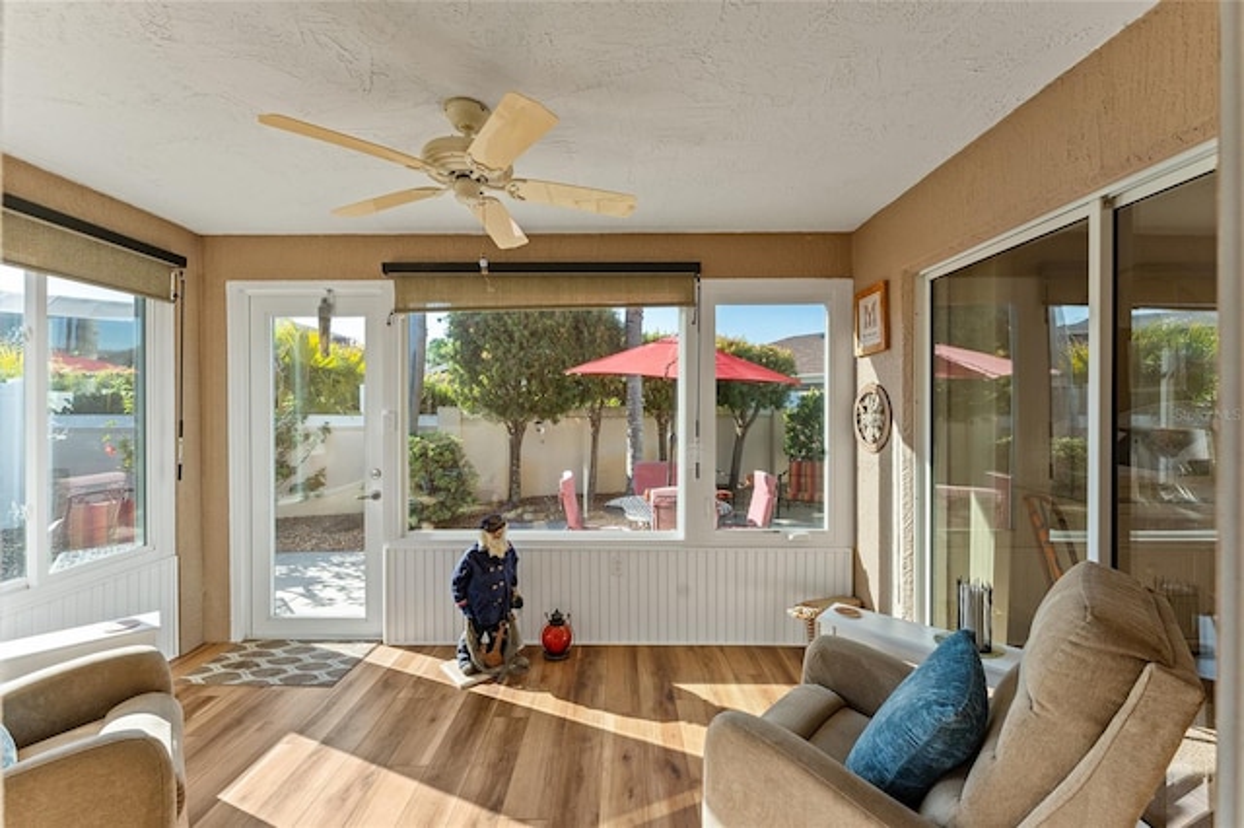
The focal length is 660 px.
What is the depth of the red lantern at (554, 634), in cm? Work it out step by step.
Edge pixels: (556, 608), (556, 660)
Actual size ≈ 27.4 cm
Size in pixels = 660 − 608 = 52 px
Distance = focal length × actual size ÷ size in pixels = 660 × 27.4 ÷ 52 = 347.8 cm
